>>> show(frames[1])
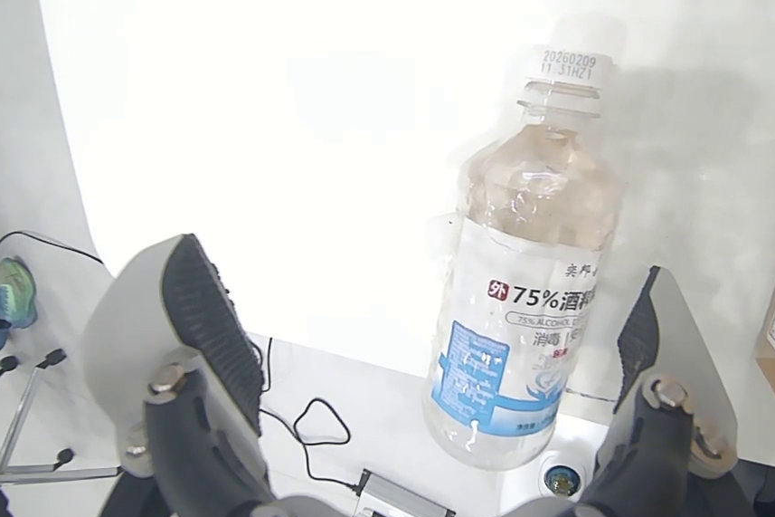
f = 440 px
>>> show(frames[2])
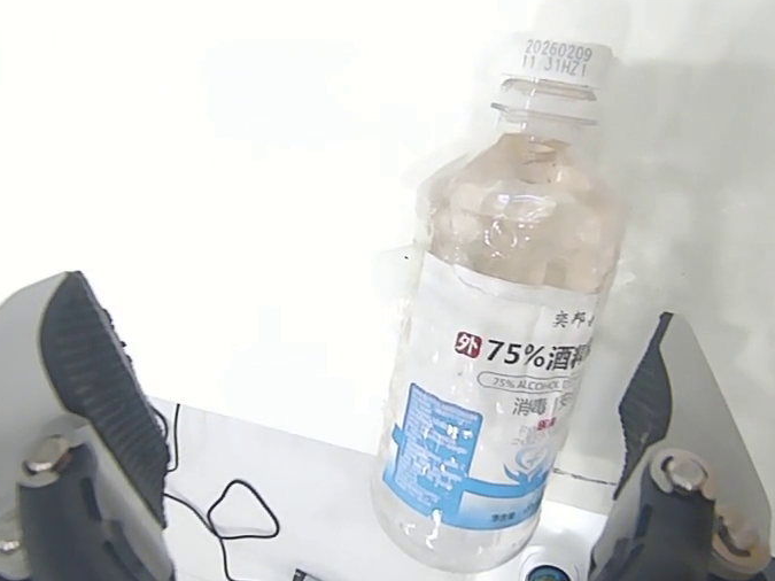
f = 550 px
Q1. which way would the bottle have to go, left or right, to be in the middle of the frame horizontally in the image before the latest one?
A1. Left

